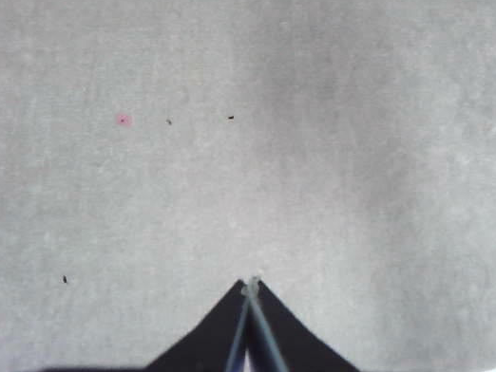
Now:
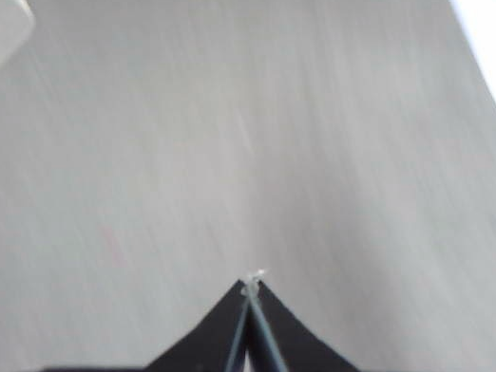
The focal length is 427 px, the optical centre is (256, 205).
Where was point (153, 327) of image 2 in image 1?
[170, 206]
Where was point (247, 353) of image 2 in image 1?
on the gripper
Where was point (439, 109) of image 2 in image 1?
out of view
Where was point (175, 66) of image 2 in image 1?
out of view
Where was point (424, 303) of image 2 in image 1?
[441, 177]
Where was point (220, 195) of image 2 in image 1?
[232, 62]
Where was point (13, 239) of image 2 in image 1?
[12, 114]
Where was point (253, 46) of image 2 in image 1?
out of view
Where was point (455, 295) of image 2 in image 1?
[473, 169]
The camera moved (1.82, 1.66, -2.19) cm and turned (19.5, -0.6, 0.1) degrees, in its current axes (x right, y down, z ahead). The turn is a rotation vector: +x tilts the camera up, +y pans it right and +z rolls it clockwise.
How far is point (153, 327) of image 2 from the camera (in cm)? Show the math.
Same point in image 1: (170, 206)
Lens distortion: small
With the camera's turn undone = (170, 206) rotated by (-19.5, 0.6, -0.1) degrees = (170, 357)
Disparity in y = 357 - 327 = 30 px
Pixels from centre = 357 - 205 = 152 px
Depth = (focal length * move down - pixels from centre * move ahead) / disparity = (427 * 1.66 - 152 * (-2.19)) / 30 = (708.82 - (-332.88)) / 30 = 1041.7 / 30 = 34.7 cm
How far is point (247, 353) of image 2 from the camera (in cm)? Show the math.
Same point in image 1: it moves with the camera, so can't triangulate
Depth ~ 12.4 cm
